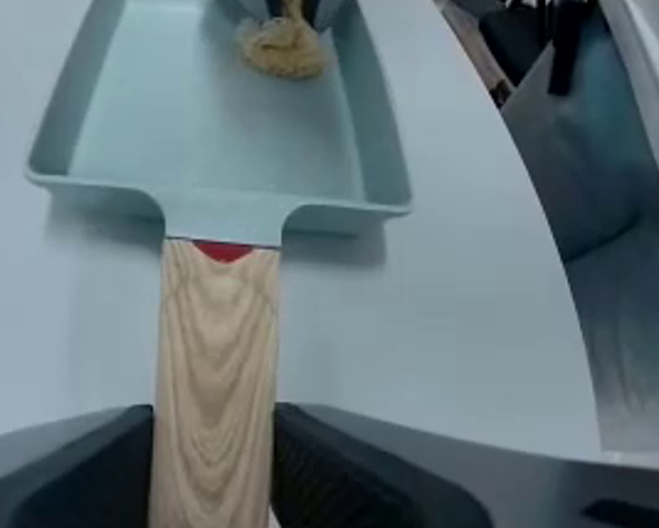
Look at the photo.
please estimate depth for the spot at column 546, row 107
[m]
about 0.337 meters
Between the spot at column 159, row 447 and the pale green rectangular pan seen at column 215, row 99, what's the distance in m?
about 0.172 meters
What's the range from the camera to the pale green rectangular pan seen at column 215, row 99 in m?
about 0.185 meters
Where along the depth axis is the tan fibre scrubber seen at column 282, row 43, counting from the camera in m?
about 0.189 meters
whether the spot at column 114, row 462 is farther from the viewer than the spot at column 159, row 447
no
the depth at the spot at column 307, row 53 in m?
about 0.195 meters
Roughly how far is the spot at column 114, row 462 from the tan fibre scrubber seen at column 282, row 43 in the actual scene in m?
about 0.210 meters
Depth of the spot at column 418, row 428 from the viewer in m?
about 0.163 meters
